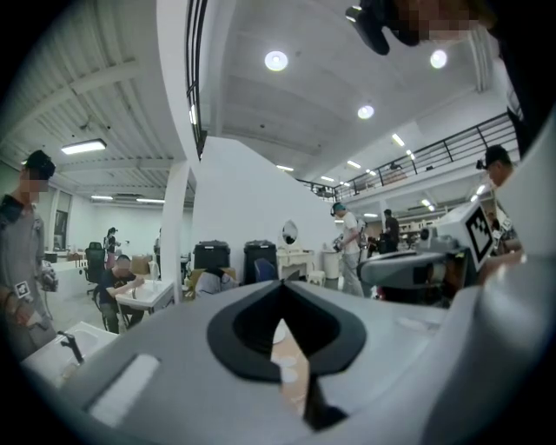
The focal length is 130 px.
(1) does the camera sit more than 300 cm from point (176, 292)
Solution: No.
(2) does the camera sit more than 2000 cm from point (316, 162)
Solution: No.
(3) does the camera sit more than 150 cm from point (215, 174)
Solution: Yes.
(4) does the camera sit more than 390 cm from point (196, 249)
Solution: No.
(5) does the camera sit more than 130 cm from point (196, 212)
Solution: Yes.
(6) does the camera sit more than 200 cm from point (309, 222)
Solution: Yes.
